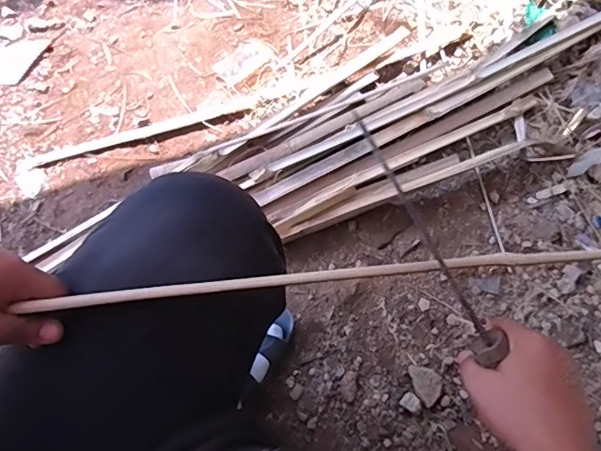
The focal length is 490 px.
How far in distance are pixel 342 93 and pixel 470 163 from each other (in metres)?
0.285

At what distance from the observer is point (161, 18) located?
1.089 metres

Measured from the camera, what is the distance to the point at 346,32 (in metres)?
1.046

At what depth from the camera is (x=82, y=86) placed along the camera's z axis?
103.6 cm

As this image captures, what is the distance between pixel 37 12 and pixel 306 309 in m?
0.912

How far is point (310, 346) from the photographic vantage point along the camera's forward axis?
0.784m

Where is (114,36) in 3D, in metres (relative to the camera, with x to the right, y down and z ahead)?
(-0.397, -0.408, 1.083)

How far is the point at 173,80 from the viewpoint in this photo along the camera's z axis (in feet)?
3.359

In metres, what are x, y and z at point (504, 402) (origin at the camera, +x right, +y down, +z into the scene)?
(0.156, 0.135, 0.361)

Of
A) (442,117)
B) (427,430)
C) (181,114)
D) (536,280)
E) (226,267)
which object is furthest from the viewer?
(181,114)

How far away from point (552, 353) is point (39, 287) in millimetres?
397

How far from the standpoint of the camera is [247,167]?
0.886 metres

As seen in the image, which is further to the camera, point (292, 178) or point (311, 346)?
point (292, 178)

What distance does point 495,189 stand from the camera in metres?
0.875

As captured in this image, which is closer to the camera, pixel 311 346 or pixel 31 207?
pixel 311 346

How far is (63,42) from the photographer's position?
108.4 cm

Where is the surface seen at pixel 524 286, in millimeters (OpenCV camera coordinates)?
(383, 104, 804)

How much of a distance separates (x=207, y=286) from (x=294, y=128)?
0.570 meters

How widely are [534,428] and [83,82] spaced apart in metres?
1.031

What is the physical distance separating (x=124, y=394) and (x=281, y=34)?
85.7cm

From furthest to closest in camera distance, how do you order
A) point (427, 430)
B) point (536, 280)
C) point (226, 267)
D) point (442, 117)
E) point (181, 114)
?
point (181, 114) > point (442, 117) > point (536, 280) > point (427, 430) > point (226, 267)

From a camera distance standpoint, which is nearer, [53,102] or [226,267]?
[226,267]

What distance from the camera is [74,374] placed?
402 mm
